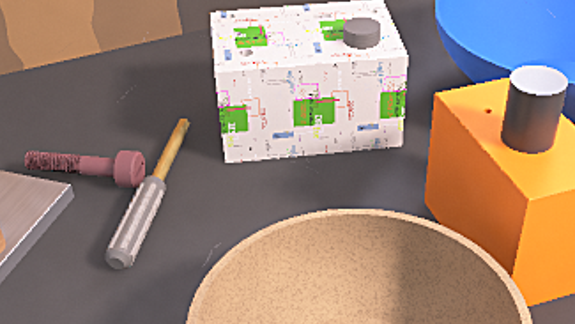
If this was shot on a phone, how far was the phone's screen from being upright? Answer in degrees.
37

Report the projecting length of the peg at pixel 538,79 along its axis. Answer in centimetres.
3.3

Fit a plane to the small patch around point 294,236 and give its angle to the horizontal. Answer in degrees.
86

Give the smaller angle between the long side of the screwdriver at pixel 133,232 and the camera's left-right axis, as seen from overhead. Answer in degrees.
80

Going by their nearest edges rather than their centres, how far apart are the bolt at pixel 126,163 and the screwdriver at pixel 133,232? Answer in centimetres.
0.4

